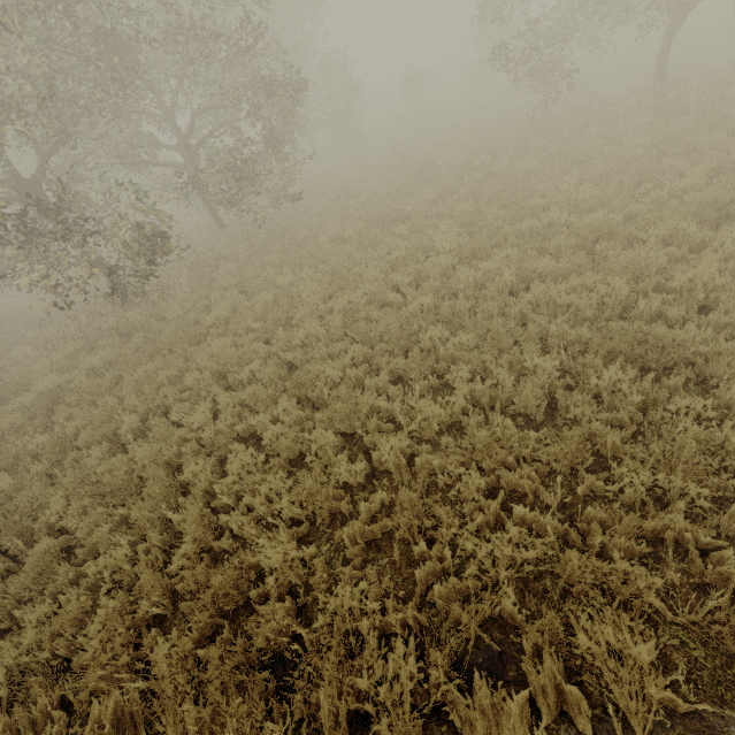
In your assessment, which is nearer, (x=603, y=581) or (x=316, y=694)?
(x=316, y=694)

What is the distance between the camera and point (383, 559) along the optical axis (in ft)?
13.8

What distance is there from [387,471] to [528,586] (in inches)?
82.7

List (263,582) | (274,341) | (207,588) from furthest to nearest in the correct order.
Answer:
(274,341) > (263,582) > (207,588)

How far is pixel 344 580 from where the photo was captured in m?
4.00

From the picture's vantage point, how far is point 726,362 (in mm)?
4276

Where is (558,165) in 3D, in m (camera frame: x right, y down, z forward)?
(5.67, -6.01, 10.91)

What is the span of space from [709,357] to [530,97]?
22239 mm

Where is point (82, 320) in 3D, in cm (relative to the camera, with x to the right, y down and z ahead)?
(-988, -163, 1276)

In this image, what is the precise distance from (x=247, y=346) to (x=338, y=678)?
6445mm

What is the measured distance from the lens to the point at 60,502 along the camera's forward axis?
5905 millimetres

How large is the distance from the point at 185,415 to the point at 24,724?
4106 millimetres

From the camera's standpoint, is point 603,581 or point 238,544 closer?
point 603,581

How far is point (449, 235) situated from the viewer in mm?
9351

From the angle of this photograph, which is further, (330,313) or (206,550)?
(330,313)

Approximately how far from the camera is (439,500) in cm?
421

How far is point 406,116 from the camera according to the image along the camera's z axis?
2776 centimetres

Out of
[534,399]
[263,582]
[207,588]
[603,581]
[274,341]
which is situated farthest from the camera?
[274,341]

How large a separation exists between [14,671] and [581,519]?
6.34 meters

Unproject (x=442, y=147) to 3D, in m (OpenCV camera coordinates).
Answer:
(3.49, -10.27, 17.18)

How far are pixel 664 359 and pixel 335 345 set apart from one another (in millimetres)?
5253

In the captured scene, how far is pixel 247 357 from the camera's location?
8.00 m
